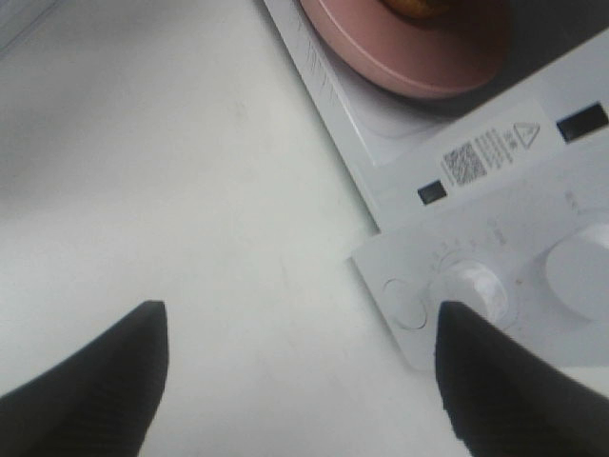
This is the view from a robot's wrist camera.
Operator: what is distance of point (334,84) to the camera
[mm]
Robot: 326 mm, roughly.
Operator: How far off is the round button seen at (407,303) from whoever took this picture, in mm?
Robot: I'd estimate 305 mm.
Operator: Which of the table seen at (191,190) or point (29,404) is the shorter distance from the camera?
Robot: The nearer one is point (29,404).
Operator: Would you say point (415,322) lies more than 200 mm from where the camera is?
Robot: yes
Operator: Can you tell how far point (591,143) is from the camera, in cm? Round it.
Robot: Close to 19 cm.
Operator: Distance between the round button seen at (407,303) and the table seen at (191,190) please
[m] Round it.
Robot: It's about 0.16 m.
